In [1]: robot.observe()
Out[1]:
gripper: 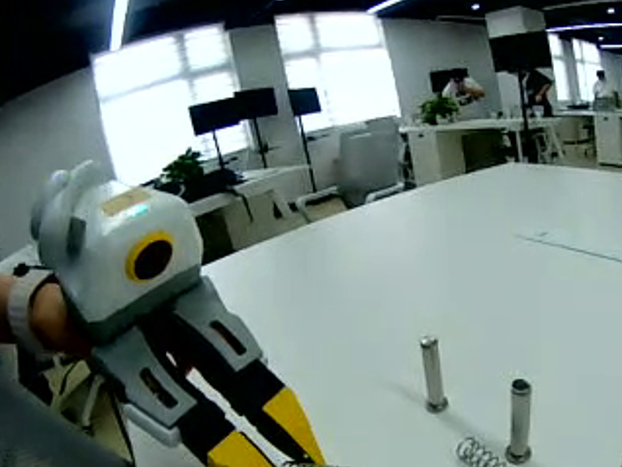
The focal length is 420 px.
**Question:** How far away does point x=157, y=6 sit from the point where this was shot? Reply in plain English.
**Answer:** The camera is 12.9 feet from point x=157, y=6.

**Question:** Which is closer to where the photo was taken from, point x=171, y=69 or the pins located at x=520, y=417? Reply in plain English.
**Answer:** The pins located at x=520, y=417.

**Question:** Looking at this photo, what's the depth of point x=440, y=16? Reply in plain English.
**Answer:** 18.0 feet or so.

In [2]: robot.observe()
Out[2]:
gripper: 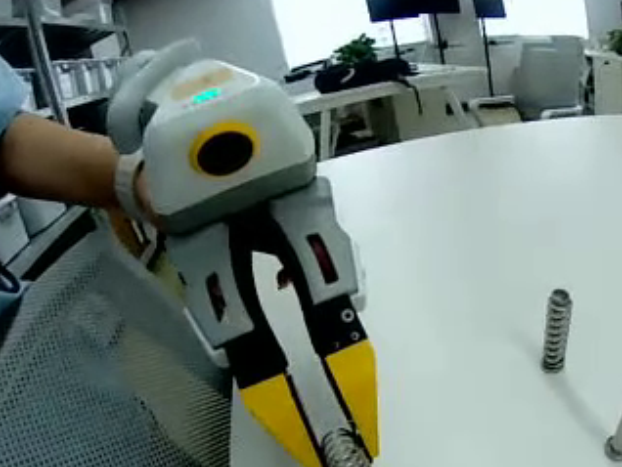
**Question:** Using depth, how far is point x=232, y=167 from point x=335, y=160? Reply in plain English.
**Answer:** Around 2.1 feet, point to point.

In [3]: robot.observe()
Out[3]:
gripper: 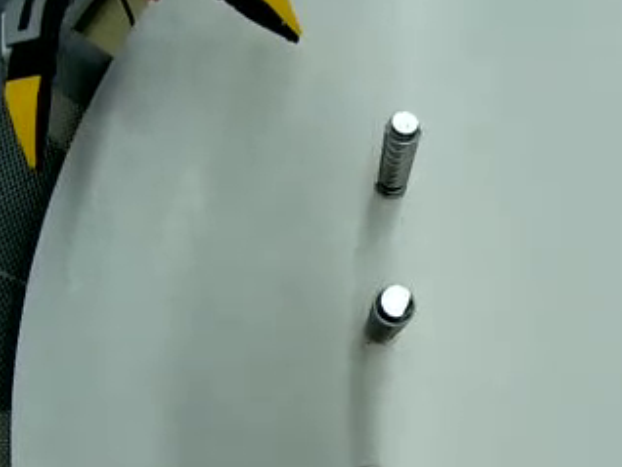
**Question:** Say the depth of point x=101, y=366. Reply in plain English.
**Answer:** It's roughly 0.7 feet from the lens.

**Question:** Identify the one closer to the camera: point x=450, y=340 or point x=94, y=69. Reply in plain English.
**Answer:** Point x=450, y=340.

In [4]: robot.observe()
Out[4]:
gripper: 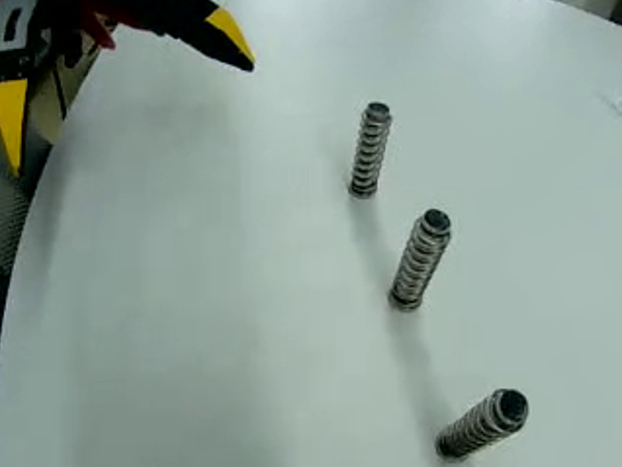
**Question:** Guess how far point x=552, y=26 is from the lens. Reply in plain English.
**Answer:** About 1.8 feet.

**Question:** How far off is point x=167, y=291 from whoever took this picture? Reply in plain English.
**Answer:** The depth is 0.7 feet.

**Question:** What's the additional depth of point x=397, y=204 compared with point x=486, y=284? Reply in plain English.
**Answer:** It's 0.1 feet farther away.

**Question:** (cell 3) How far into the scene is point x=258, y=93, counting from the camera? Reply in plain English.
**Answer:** Approximately 0.9 feet.

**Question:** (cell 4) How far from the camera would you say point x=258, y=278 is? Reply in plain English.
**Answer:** Estimated at 0.7 feet.

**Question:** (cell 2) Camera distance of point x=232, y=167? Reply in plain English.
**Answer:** Point x=232, y=167 sits about 0.6 feet away.

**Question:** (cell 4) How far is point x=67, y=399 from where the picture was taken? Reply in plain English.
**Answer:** Roughly 0.5 feet.

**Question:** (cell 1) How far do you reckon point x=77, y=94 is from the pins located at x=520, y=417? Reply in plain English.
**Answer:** Around 16.6 feet, point to point.

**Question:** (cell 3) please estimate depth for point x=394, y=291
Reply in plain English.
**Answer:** Estimated at 0.5 feet.

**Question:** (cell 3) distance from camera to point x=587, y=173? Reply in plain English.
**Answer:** The depth is 0.7 feet.

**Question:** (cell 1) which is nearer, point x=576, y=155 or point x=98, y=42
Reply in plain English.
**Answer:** Pretty sure it's point x=98, y=42.

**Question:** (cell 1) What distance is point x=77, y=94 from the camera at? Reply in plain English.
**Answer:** The camera is 13.1 feet from point x=77, y=94.

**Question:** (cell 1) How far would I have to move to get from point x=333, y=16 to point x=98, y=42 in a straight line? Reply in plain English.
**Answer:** Roughly 9.5 feet.

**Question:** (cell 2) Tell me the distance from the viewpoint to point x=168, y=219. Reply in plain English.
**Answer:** I'd say 0.6 feet.

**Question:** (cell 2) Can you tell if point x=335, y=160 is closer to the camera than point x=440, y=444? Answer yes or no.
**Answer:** no

